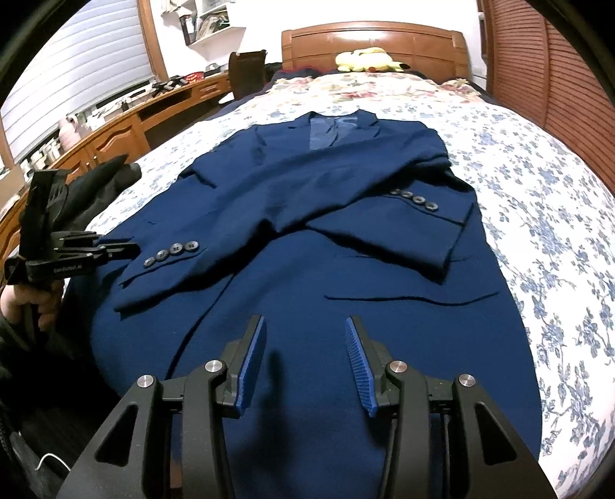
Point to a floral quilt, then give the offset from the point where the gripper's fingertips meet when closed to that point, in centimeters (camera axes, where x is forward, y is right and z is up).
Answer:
[365,88], offset (79.6, 29.6, 88.5)

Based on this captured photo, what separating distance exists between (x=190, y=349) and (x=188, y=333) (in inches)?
0.50

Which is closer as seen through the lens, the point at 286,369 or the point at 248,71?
the point at 286,369

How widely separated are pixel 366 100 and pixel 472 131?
468 mm

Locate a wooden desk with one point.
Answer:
(115, 123)

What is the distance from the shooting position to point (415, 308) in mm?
136

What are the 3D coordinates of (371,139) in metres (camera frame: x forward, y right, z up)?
(0.359, 0.112, 0.207)

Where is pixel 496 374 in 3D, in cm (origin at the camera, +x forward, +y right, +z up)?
(9.1, 10.8, -6.4)

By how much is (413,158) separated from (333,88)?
1103 mm

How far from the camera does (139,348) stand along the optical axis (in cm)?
13.4

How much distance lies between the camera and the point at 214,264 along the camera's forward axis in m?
0.174

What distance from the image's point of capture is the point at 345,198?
21.5 cm

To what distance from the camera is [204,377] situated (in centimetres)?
6.8

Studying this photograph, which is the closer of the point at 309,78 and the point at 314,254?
the point at 314,254

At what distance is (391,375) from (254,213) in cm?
17.1

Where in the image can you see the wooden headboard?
(373, 42)

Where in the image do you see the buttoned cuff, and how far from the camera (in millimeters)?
(171, 251), 179 millimeters

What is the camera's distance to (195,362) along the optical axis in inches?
5.02

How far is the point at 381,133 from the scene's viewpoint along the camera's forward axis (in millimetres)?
390

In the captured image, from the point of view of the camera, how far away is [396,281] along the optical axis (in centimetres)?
15.2

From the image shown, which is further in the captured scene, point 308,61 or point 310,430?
point 308,61
